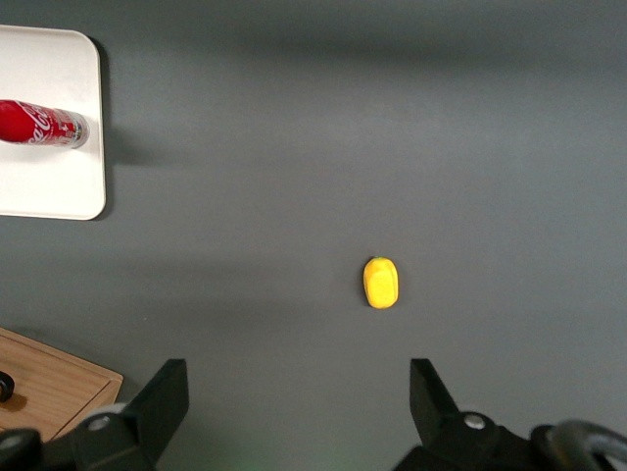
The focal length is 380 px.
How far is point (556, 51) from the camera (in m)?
0.54
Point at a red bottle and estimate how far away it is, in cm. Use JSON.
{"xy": [26, 123], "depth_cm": 44.2}
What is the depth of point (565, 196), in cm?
57.5
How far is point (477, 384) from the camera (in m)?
0.63
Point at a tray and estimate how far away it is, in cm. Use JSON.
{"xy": [49, 66], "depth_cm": 53.6}
